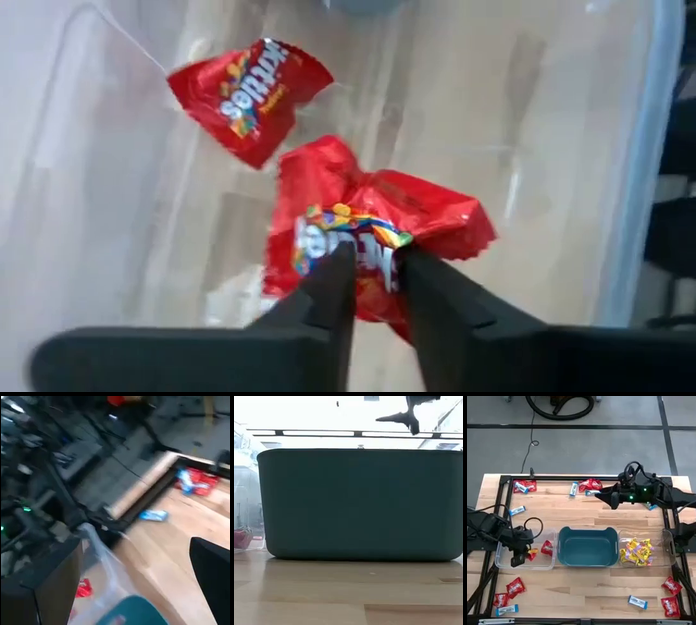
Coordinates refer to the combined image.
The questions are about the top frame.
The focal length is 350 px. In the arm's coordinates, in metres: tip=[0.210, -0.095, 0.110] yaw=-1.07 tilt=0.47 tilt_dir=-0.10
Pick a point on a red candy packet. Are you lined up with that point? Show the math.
Red candy packet: pixel (374, 222)
Spot straight below the gripper: (382, 260)
Offset right in the picture ≈ -0.007 m
Offset up in the picture ≈ 0.012 m
Picture right, in the arm's axes = (cos(yaw), sin(yaw)) = (cos(-1.07), sin(-1.07)) = (0.480, -0.877)
Picture up, in the arm's axes = (-sin(yaw), cos(yaw)) = (0.877, 0.480)
Move = offset right × picture right + offset up × picture up = -0.007 × (0.480, -0.877) + 0.012 × (0.877, 0.480) = (0.007, 0.012) m
New position = tip + move = (0.210, -0.095) + (0.007, 0.012) = (0.217, -0.083) m
Length of the move = √(0.007² + 0.012²) = 0.014 m
Lined up (within 0.02 m)? 0.014 < 0.02, so yes
